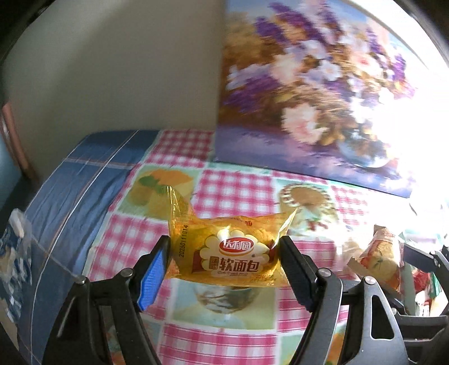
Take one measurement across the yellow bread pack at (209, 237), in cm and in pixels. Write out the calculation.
Physical size: about 7.0 cm
Edges: (169, 233), (278, 244)
Size in pixels = sqrt((278 - 169)^2 + (244 - 233)^2) = 110 px
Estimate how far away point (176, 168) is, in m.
0.302
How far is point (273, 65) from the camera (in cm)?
21.4
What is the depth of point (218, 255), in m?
0.098
